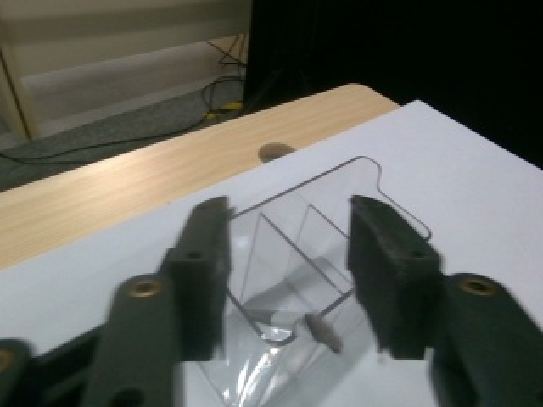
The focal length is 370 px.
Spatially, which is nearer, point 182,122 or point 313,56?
point 313,56

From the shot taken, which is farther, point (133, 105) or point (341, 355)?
point (133, 105)

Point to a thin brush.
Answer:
(323, 333)

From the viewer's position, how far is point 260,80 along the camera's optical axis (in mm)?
1383

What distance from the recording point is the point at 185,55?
5.832 ft

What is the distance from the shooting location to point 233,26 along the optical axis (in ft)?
5.216

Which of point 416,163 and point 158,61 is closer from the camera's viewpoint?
point 416,163

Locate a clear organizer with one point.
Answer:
(336,199)

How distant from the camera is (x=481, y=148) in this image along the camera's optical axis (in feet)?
1.518

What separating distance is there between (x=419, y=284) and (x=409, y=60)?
1.139 meters

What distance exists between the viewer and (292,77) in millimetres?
1439

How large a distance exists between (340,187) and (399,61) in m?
1.018

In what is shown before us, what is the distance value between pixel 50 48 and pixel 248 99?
0.689 meters

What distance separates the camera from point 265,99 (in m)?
1.439

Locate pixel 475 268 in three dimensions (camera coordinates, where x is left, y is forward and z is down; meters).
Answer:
(-0.172, 0.317, 0.055)

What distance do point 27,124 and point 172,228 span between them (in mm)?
1274

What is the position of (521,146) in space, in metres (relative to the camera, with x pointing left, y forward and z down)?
(-0.610, 0.921, -0.139)

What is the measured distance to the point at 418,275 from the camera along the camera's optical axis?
0.244ft

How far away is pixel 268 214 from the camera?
189 mm
